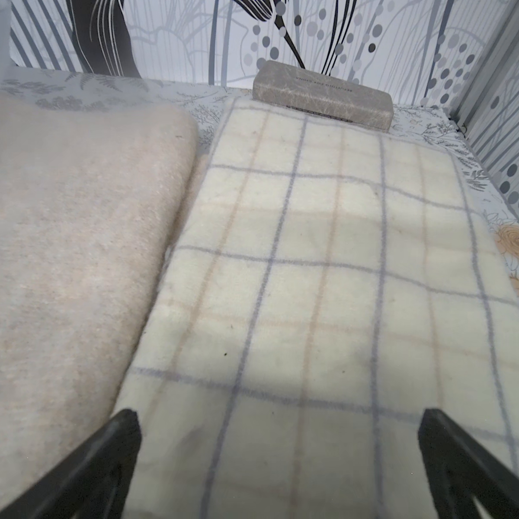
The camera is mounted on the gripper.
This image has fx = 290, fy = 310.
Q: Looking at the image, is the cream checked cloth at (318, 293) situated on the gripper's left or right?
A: right
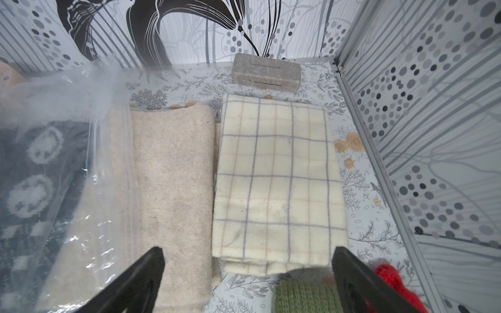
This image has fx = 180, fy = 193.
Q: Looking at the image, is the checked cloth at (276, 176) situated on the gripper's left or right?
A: right
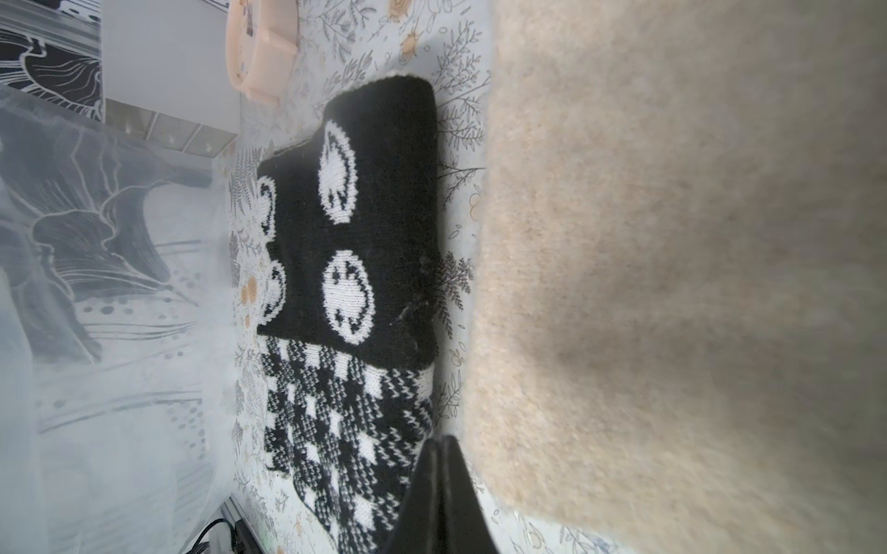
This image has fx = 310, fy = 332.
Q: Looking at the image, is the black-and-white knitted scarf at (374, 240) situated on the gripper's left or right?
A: left
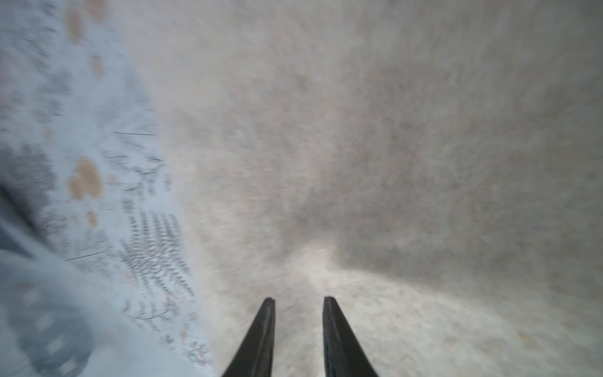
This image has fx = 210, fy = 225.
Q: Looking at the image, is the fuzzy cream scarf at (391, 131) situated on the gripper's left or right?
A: right
